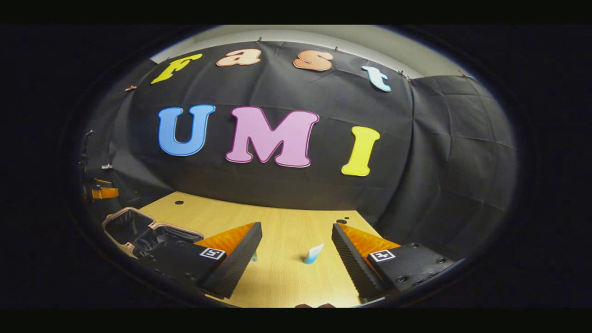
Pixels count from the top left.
The camera's distance to the surface at 197,175 is greater than its distance to the surface at 189,125 by 12.7 cm.
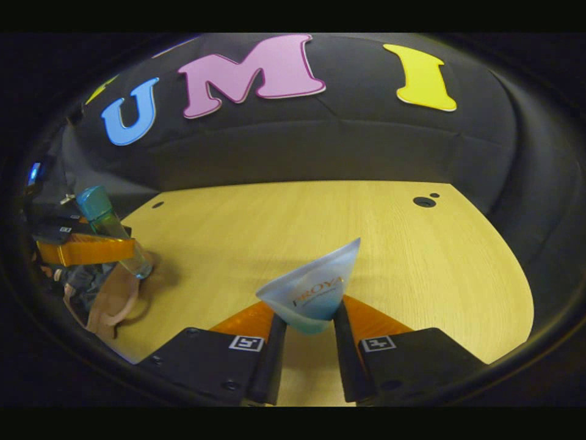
The camera's distance to the surface at 300,123 is greater than its distance to the surface at 273,247 by 10.0 cm.
